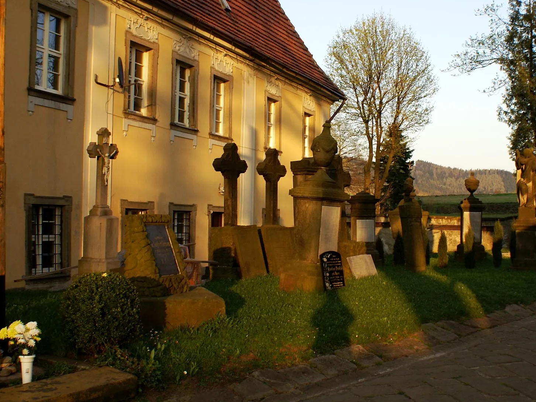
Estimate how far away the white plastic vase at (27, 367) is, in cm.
497.3
